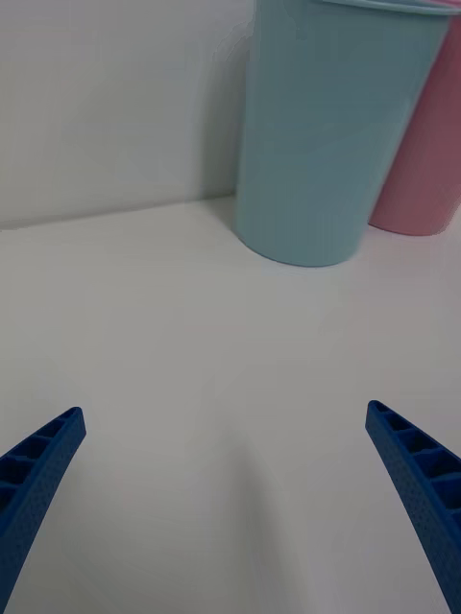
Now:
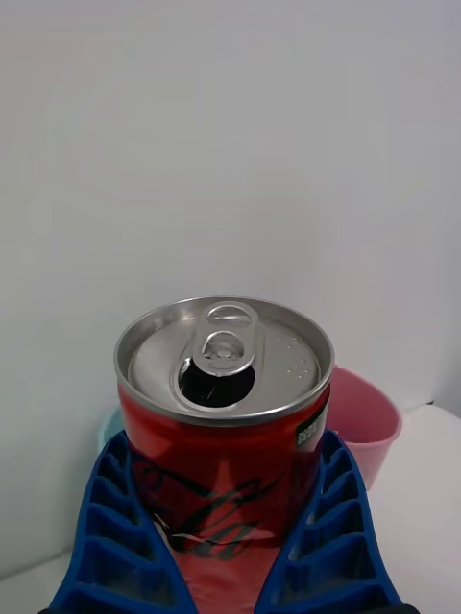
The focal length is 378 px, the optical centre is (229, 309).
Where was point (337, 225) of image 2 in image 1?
out of view
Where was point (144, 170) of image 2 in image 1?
out of view
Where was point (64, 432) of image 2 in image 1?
[202, 35]
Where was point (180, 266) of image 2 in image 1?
out of view
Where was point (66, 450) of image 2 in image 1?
[204, 61]
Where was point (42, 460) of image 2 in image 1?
[184, 68]
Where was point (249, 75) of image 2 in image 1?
out of view
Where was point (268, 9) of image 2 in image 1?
out of view
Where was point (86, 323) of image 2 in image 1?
out of view
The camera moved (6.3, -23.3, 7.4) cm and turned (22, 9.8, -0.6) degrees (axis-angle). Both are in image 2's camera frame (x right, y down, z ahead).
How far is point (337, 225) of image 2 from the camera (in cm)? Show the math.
Match in image 1: out of view, so can't triangulate
Estimated depth ~ 47.3 cm
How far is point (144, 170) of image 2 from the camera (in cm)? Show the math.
Match in image 1: out of view, so can't triangulate
Estimated depth ~ 31.2 cm
